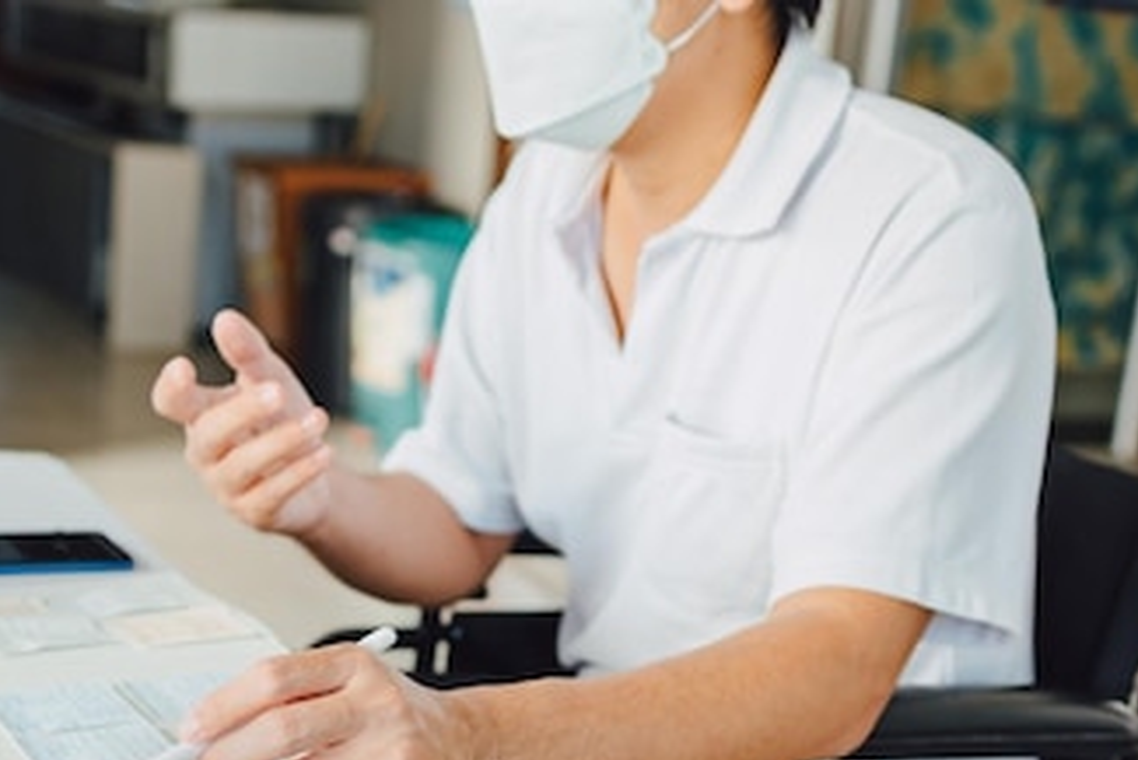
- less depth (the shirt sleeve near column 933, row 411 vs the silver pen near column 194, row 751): The silver pen
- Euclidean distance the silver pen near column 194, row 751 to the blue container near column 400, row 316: 9 feet
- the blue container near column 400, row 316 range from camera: 13 feet
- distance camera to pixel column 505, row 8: 5 feet
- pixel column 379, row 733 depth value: 4 feet
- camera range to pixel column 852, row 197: 5 feet
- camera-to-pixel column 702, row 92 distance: 5 feet
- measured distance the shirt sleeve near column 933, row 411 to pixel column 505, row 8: 1 foot
